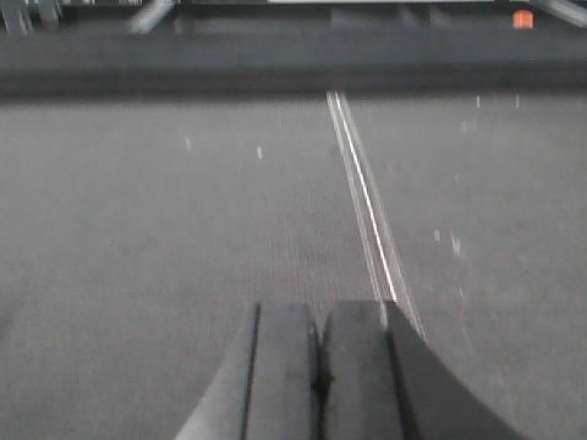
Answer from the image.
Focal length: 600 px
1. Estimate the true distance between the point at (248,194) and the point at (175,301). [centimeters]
18.2 centimeters
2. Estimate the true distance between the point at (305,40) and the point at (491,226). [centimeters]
46.6 centimeters
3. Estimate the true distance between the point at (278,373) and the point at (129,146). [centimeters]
70.0 centimeters
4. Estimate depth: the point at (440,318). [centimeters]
46.3 centimeters
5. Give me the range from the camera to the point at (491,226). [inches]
22.7 inches
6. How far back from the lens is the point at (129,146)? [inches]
29.6 inches
